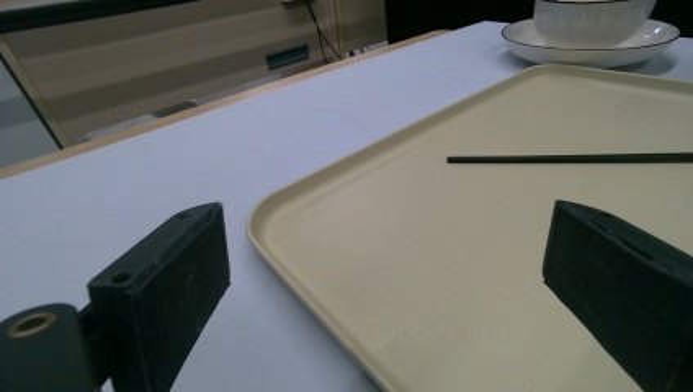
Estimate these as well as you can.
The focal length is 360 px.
The surface at column 669, row 144 is how far from the camera? Answer: About 10.0 inches
What's the camera depth reading for the surface at column 515, row 247? Answer: About 7.5 inches
Let me know whether the surface at column 180, row 299 is farther from the camera than 1.4 inches. Answer yes or no. Answer: Yes
